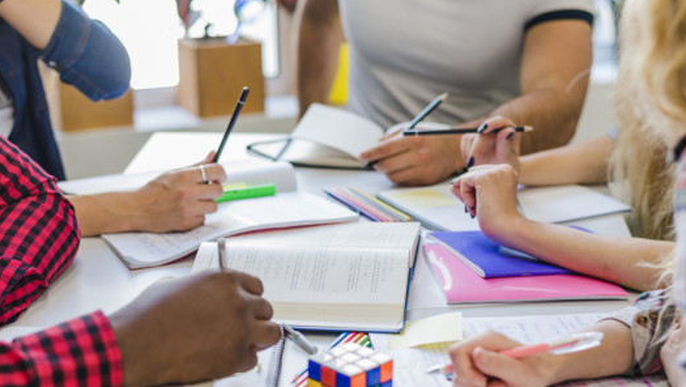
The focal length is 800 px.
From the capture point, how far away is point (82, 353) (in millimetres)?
738

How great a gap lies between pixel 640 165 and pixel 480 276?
1.44 ft

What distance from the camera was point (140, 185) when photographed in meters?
1.45

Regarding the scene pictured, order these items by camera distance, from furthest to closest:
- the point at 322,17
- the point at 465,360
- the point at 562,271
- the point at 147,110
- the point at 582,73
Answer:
the point at 147,110 > the point at 322,17 > the point at 582,73 > the point at 562,271 > the point at 465,360

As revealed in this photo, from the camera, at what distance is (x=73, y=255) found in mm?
1135

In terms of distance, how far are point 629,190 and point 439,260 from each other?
47 cm

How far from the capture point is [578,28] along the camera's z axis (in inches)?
70.0

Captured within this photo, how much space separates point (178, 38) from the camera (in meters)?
2.81

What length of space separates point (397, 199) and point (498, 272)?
0.38 meters

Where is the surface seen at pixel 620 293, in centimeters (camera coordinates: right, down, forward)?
(35, 13, 101)

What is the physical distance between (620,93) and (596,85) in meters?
2.05

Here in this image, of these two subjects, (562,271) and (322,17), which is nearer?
(562,271)

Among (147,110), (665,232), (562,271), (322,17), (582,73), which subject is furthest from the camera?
(147,110)

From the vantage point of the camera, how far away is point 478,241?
1.17m

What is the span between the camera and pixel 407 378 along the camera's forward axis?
2.64 feet

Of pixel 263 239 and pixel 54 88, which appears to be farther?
pixel 54 88

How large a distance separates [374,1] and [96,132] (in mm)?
1174

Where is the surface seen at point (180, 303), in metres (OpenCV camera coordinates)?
(-0.16, 0.11, 0.79)

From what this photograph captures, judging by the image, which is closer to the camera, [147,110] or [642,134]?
[642,134]

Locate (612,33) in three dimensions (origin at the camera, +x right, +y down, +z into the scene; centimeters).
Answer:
(111, -66, 328)

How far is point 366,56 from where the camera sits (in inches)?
80.3

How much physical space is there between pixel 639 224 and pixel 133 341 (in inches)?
36.0

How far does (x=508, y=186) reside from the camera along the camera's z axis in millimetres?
1170
